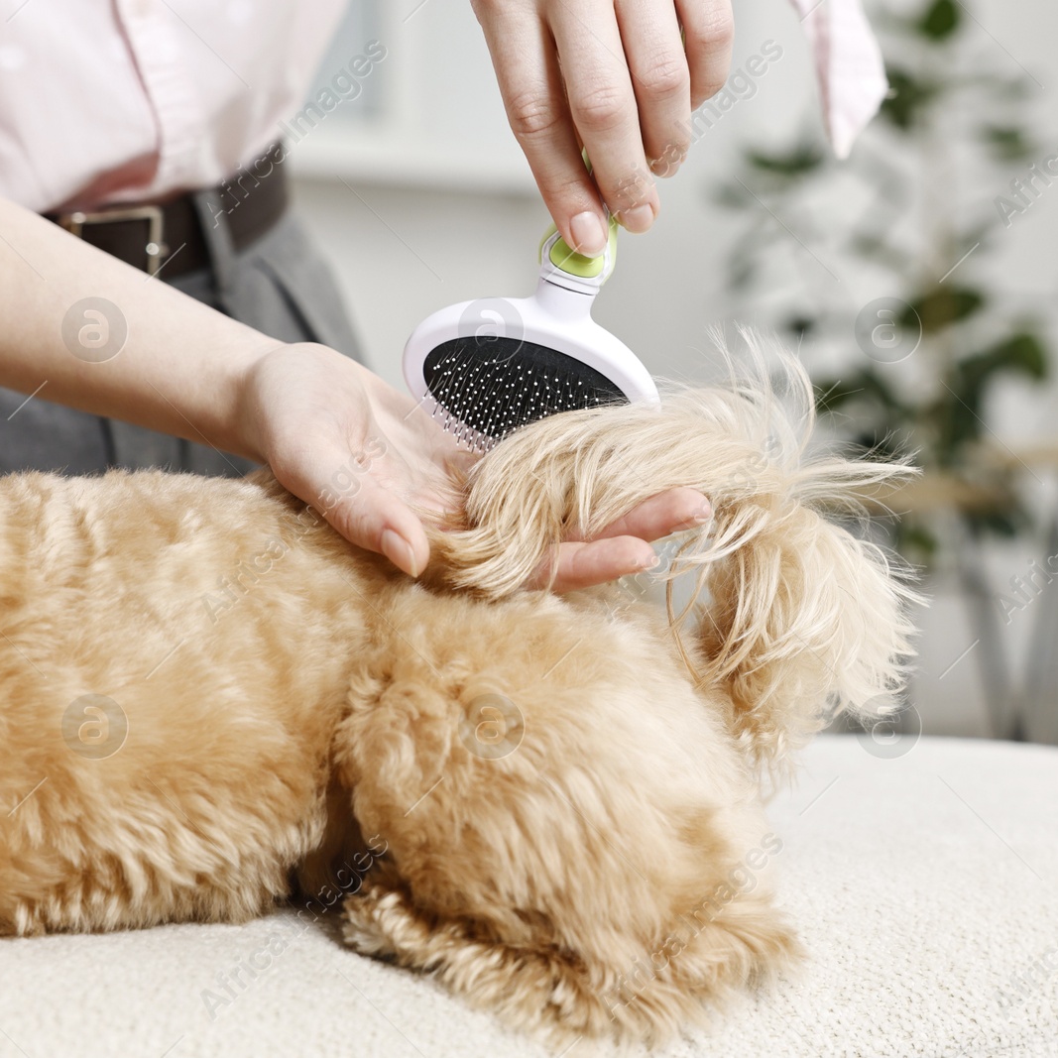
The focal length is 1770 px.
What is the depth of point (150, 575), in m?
0.61
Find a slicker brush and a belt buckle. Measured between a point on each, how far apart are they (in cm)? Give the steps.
Slicker brush: pixel (524, 354), depth ≈ 67.1 cm
Belt buckle: pixel (119, 216), depth ≈ 88.4 cm
Offset across the image ≈ 23.9 cm
Depth offset = 88.4 - 67.1 = 21.3 cm
Total distance = √(offset across the image² + depth offset²) = √(23.9² + 21.3²) = 32.0 cm
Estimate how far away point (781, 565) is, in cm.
65.4
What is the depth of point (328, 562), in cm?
63.5
